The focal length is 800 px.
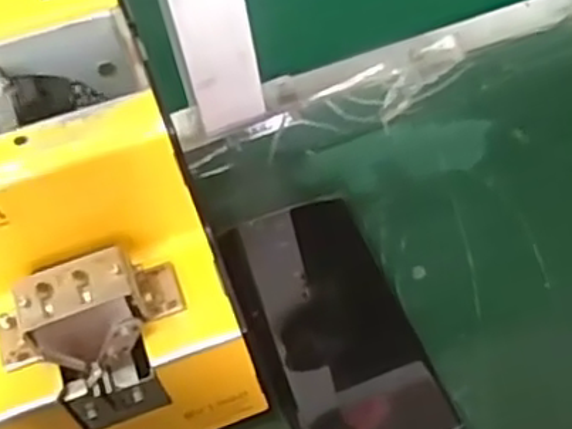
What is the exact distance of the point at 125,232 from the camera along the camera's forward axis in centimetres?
35.2

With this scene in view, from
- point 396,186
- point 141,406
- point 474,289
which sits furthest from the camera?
point 396,186

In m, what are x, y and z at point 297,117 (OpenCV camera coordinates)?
(0.009, -0.060, 0.513)

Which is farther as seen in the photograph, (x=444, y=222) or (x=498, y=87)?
(x=498, y=87)

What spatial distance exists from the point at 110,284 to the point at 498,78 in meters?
0.305

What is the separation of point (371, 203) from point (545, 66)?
0.160 metres

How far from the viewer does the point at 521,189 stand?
459mm

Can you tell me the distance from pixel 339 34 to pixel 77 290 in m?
0.648

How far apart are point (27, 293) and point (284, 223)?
285 mm

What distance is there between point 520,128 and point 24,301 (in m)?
0.313

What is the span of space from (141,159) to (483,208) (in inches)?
8.35

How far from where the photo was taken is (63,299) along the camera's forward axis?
1.071 ft

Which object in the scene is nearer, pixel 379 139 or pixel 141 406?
pixel 141 406

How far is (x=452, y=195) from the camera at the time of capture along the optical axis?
0.466m

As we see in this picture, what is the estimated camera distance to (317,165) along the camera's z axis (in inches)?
19.30

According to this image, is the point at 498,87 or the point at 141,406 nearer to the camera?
the point at 141,406

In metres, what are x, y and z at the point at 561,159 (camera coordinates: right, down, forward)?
(0.165, -0.033, 0.472)

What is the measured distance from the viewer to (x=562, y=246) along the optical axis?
430 millimetres

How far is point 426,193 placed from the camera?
1.537 feet

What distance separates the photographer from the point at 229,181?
1.746ft

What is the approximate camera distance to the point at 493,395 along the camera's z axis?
0.381 metres

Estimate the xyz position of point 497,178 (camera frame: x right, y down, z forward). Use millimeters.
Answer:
(125, -21, 468)

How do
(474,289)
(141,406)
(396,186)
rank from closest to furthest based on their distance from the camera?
(141,406) < (474,289) < (396,186)
